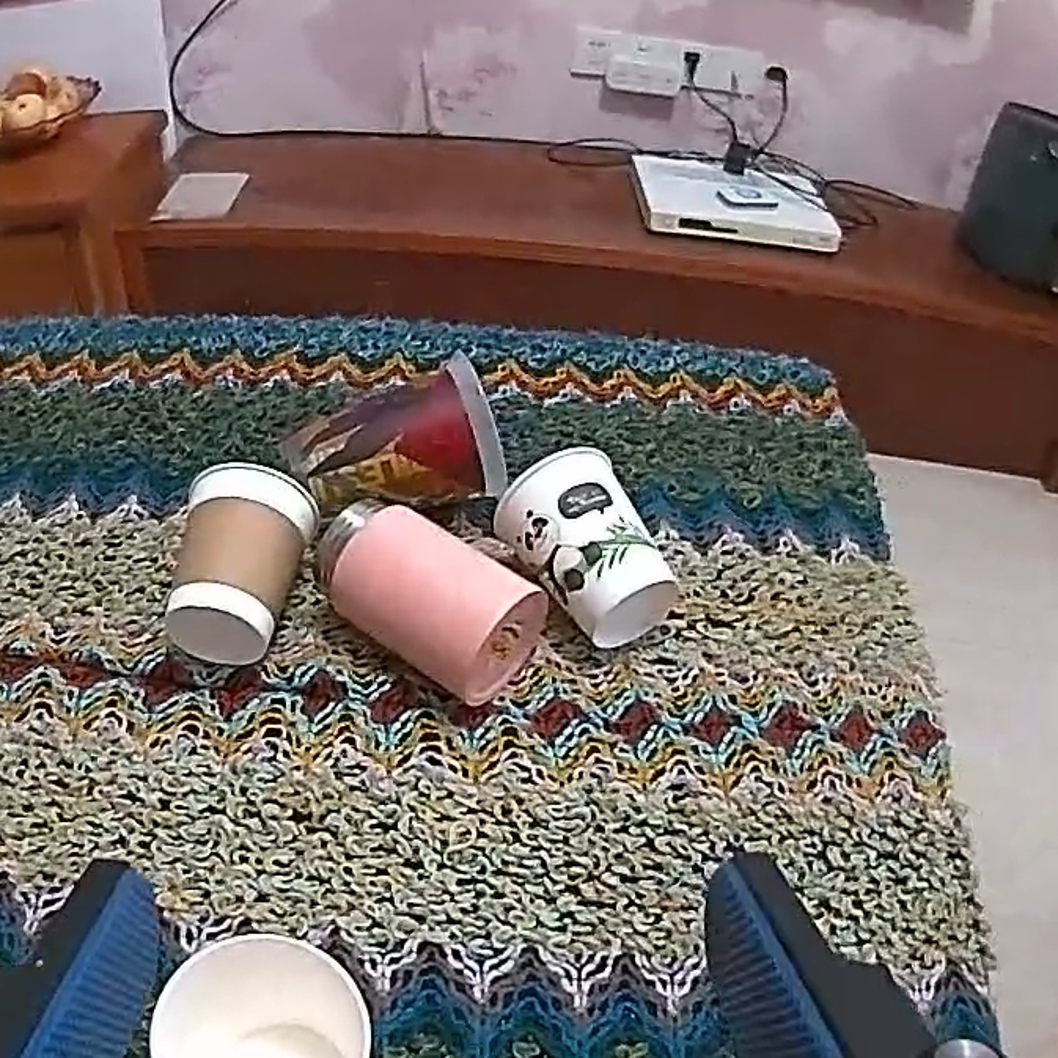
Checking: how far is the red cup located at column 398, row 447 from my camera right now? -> 511 millimetres
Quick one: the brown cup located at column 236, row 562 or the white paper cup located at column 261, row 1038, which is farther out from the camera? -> The brown cup
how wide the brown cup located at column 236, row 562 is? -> 60 millimetres
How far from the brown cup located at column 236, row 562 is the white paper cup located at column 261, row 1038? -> 232 millimetres
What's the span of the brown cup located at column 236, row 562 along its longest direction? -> 101 millimetres
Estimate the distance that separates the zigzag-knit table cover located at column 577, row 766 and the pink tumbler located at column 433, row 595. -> 106 millimetres
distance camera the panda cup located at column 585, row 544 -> 469 millimetres
